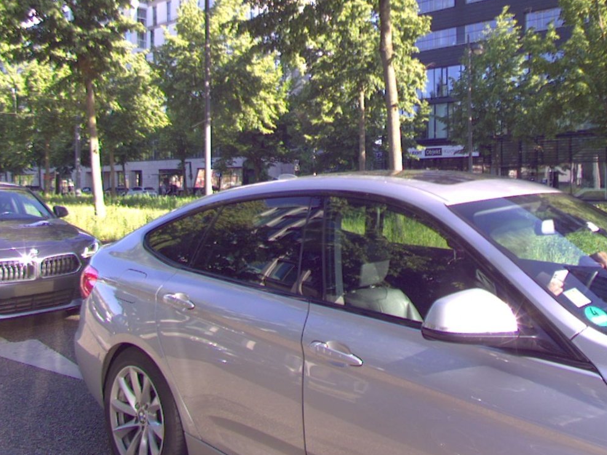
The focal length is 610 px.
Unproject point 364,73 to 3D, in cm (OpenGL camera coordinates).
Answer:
(239, 580, -2327)

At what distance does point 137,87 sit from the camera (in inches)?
1470

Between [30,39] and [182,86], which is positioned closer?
[30,39]

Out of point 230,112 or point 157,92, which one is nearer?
point 230,112

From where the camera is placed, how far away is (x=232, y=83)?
29.2m

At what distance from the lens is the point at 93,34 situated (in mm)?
15304

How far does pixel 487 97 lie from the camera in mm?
31282

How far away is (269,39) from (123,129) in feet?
91.4

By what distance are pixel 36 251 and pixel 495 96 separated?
90.7 feet

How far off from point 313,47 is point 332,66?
1352cm

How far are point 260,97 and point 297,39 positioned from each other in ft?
61.7

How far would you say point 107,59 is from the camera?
16.1m

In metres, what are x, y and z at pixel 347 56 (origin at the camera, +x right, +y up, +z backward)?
(1.79, 6.80, -24.59)

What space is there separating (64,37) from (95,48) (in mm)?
800

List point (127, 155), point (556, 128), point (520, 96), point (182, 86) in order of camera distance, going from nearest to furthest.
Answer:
point (556, 128) < point (182, 86) < point (520, 96) < point (127, 155)

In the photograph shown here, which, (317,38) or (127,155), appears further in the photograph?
(127,155)

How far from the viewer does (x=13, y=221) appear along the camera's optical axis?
7.12m

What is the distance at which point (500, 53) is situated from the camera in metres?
31.2

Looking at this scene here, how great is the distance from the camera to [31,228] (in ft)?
21.8

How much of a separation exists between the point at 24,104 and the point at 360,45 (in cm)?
3315

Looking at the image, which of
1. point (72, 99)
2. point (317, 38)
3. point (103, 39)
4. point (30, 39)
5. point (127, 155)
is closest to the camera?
point (317, 38)

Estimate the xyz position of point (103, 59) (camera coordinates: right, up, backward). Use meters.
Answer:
(-5.24, 4.31, -16.23)

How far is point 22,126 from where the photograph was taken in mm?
45707
